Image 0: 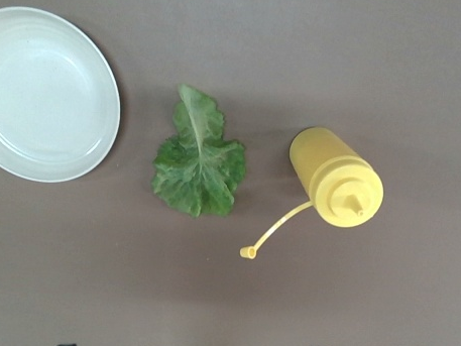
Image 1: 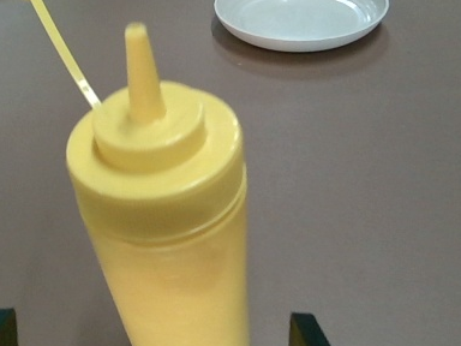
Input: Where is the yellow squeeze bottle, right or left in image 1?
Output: left
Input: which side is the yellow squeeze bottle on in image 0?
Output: right
